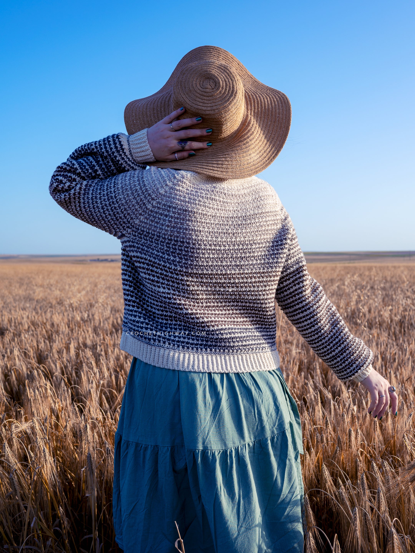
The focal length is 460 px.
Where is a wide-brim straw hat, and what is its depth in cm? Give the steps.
Pixel: (220, 110)
Endpoints: (160, 89), (285, 140)
Span in the image = sqrt((285 - 160)^2 + (140 - 89)^2) = 135 px
Physical span: about 36.3 cm
Depth = focal length * physical span / span in the image = 460 * 36.3 / 135 = 123.7 cm
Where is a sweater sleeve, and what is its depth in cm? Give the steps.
Pixel: (319, 318)
Endpoints: (289, 220), (359, 381)
Span in the image = sqrt((359 - 289)^2 + (381 - 220)^2) = 176 px
Physical span: about 50.4 cm
Depth = focal length * physical span / span in the image = 460 * 50.4 / 176 = 131.7 cm
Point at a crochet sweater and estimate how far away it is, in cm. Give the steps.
Pixel: (202, 264)
Endpoints: (69, 158), (361, 379)
Span in the image = sqrt((361 - 69)^2 + (379 - 158)^2) = 366 px
Physical span: about 95.9 cm
Depth = focal length * physical span / span in the image = 460 * 95.9 / 366 = 120.5 cm
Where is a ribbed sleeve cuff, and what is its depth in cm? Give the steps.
Pixel: (138, 146)
Endpoints: (123, 132), (149, 161)
Span in the image = sqrt((149 - 123)^2 + (161 - 132)^2) = 39 px
Physical span: about 10.3 cm
Depth = focal length * physical span / span in the image = 460 * 10.3 / 39 = 121.5 cm
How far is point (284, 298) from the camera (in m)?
1.31
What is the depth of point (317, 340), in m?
1.33
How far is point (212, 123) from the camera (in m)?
1.18
